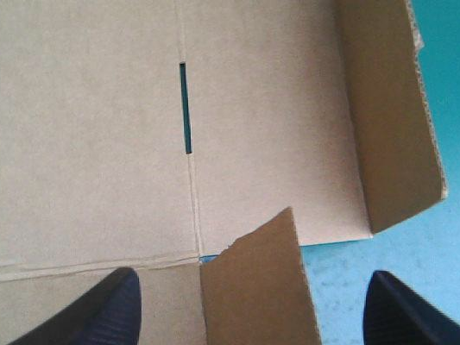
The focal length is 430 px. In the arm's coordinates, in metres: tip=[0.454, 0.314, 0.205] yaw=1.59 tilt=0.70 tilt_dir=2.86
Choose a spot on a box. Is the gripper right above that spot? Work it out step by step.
Box: at (293, 99)
Spot straight below the gripper: (195, 306)
Offset right in the image ≈ 0.055 m
Offset up in the image ≈ 0.130 m
Image right, in the arm's axes = (cos(yaw), sin(yaw)) = (cos(1.59), sin(1.59)) = (-0.019, 1.000)
Image up, in the arm's axes = (-sin(yaw), cos(yaw)) = (-1.000, -0.019)
Move = offset right × image right + offset up × image up = 0.055 × (-0.019, 1.000) + 0.130 × (-1.000, -0.019) = (-0.131, 0.053) m
New position = tip + move = (0.454, 0.314) + (-0.131, 0.053) = (0.323, 0.367) m
Distance to move = √((-0.131)² + 0.053²) = 0.141 m
Lined up (within 0.02 m)? 0.141 ≥ 0.02, so no
